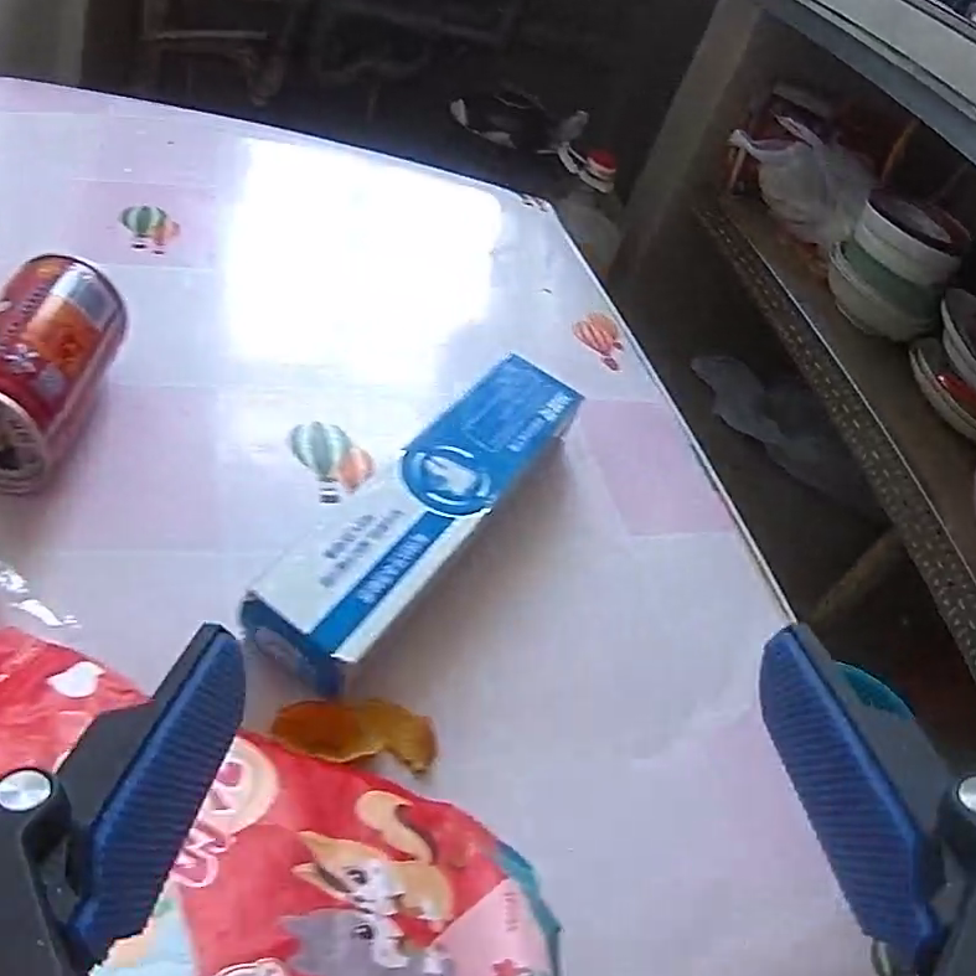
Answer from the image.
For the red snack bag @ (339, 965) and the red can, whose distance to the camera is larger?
red can

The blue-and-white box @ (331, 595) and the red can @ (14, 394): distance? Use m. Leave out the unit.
0.144

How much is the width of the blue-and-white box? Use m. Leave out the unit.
0.045

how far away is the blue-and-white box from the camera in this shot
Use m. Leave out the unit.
0.261

